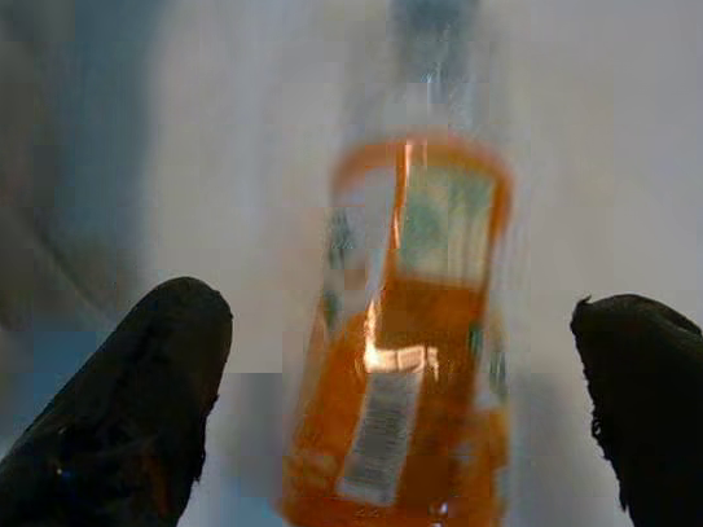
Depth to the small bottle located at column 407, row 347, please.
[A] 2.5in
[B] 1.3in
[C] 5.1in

[C]

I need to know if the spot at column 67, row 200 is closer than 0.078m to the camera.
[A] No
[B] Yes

[A]

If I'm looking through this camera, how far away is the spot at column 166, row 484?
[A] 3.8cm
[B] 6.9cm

[B]

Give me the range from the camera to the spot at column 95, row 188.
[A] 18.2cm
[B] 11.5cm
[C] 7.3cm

[A]

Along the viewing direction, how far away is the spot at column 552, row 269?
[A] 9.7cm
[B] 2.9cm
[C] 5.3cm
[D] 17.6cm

[D]

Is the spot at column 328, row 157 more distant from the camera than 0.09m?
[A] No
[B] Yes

[B]

